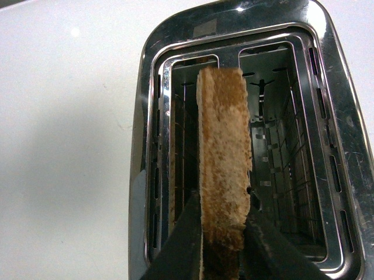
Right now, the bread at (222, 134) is 31 millimeters from the gripper tips.
